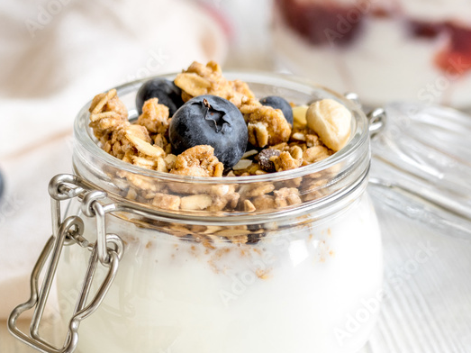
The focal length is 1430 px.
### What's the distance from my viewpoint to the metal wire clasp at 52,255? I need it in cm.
34.5 cm

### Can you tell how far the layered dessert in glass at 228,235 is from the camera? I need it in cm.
32.3 cm

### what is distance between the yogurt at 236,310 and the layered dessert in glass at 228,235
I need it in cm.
1.8 cm

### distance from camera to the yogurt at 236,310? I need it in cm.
32.9 cm

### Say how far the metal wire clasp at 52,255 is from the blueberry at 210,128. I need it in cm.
5.0 cm

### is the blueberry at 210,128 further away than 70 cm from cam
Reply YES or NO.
NO

